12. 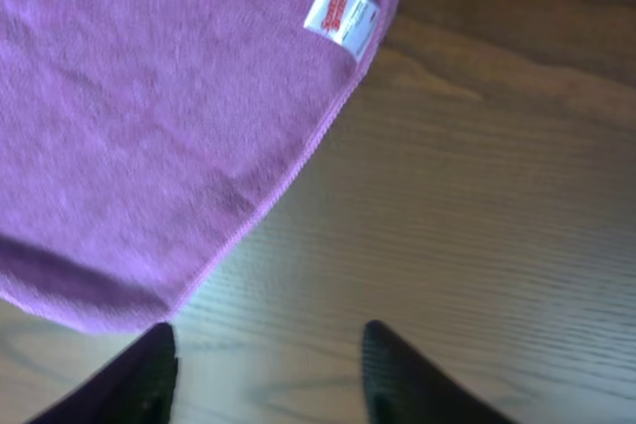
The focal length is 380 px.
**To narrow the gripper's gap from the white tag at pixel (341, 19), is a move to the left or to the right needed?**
right

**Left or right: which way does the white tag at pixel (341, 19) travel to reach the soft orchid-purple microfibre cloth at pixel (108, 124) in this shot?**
left

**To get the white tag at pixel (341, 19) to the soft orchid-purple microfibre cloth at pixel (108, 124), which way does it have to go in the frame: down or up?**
down

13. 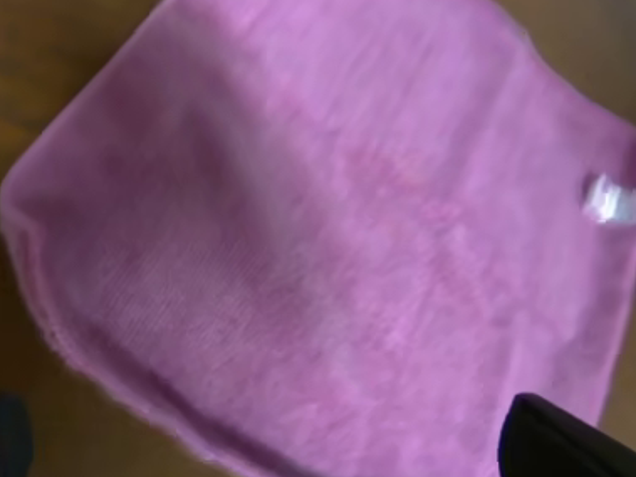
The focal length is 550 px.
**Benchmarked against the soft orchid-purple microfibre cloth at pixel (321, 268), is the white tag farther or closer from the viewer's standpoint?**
farther

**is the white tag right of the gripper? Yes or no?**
yes

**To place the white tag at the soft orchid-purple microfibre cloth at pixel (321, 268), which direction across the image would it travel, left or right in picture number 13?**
left

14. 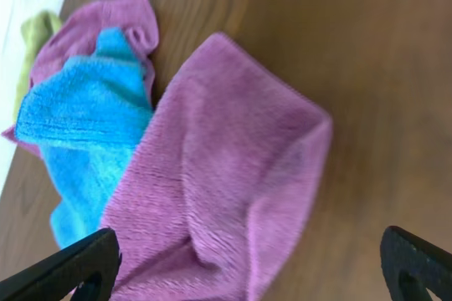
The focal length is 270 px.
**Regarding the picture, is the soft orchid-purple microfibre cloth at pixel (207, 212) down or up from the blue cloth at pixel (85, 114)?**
down

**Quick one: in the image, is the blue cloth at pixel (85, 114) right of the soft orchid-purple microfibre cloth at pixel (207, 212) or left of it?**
left

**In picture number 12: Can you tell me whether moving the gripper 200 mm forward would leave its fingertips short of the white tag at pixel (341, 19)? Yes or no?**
no

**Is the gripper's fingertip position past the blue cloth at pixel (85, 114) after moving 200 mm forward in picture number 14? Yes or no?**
yes

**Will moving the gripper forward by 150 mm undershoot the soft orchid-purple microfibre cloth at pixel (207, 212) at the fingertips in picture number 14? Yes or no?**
no

